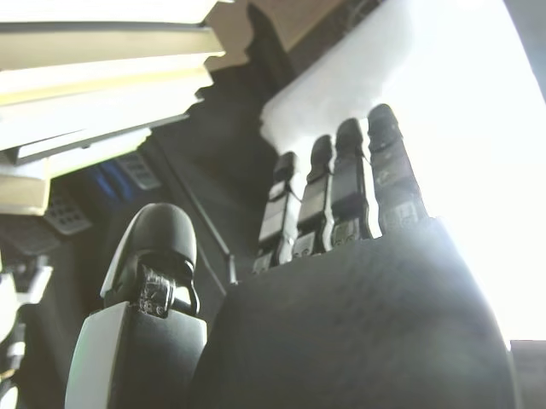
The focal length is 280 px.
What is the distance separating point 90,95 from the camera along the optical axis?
0.189 m

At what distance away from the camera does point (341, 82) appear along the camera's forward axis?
0.694 metres

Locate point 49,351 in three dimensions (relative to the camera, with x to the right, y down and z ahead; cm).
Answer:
(-77.4, 42.9, 87.3)

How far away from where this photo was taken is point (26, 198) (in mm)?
202

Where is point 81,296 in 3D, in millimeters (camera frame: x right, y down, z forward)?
(-695, 264, 918)

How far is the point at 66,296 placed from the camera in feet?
2.959

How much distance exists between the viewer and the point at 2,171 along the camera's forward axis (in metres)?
0.195

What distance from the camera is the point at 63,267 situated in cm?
90.1

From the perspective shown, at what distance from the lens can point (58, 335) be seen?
2.908ft

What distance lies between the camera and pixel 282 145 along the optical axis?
0.891 m

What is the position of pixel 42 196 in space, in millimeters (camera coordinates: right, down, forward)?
(-190, -16, 210)

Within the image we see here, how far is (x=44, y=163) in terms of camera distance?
0.714ft
